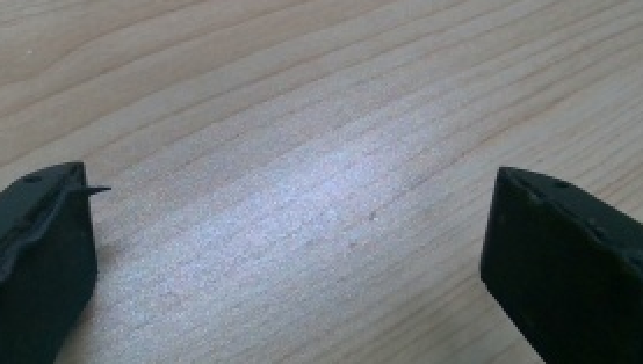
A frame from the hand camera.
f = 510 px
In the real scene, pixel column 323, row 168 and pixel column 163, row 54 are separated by 51 mm, point to point.
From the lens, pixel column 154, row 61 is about 127 mm away.
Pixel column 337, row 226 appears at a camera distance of 118 mm.
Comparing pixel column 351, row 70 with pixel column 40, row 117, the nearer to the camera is pixel column 40, row 117.
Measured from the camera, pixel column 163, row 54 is 129 mm away.
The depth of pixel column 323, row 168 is 125 mm.
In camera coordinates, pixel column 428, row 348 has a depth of 110 mm.
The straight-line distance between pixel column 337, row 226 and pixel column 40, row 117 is 74 mm.
